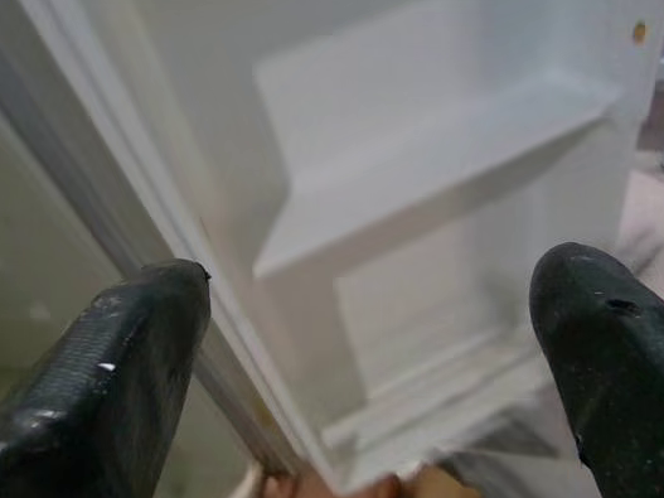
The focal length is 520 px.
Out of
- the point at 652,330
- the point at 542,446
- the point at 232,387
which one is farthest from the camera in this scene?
the point at 542,446

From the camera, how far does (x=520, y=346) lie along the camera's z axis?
2.146 ft

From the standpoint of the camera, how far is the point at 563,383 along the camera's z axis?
8.8 cm

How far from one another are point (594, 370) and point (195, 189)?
0.333m

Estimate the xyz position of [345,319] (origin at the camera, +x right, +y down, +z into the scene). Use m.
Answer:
(0.015, 0.077, 0.553)

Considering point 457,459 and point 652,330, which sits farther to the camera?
point 457,459

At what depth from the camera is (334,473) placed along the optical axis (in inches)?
23.91

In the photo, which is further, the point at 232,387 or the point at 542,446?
the point at 542,446

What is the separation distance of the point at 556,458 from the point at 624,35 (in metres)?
0.681

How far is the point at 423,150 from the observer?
1.417ft

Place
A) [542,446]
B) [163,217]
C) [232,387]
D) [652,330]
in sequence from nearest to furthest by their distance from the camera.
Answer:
[652,330], [163,217], [232,387], [542,446]

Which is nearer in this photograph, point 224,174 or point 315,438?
point 224,174

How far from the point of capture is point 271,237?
1.327 ft

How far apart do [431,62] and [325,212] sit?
147mm

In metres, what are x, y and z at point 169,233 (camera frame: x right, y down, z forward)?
(-0.112, -0.010, 0.352)

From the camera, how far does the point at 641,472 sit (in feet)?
0.221

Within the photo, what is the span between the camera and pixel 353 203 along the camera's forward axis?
0.412 meters

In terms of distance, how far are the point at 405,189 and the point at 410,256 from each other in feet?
0.463

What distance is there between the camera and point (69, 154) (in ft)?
1.097

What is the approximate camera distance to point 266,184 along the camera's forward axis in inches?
16.15

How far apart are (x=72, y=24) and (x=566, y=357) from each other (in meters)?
0.284

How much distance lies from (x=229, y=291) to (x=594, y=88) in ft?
1.145

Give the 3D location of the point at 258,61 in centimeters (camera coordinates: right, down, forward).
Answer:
(-5.0, -12.9, 35.4)
